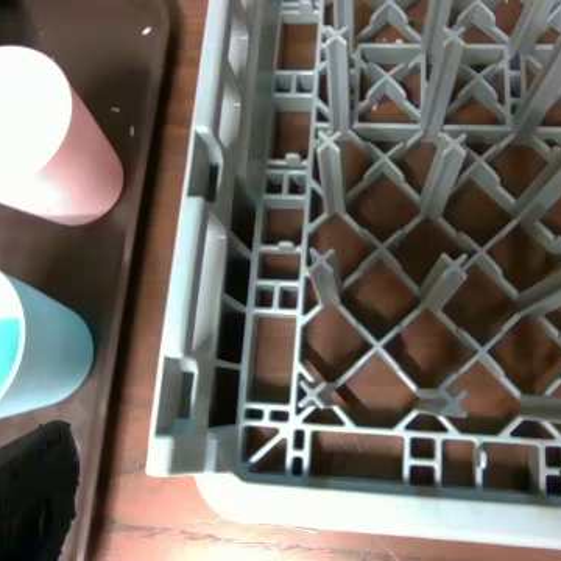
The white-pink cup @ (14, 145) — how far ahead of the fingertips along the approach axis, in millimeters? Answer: About 193 mm, forward only.
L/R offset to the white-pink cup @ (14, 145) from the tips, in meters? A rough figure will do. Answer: Something like 0.16 m left.
